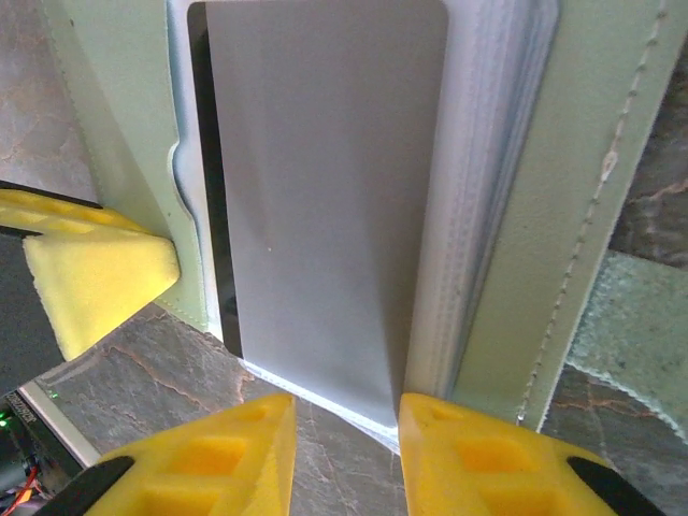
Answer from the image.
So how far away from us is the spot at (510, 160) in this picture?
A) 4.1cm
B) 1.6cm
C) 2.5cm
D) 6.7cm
D
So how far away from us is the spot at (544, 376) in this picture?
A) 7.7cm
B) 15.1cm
A
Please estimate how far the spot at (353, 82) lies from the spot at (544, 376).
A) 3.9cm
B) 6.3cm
B
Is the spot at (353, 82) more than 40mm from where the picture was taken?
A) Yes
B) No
A
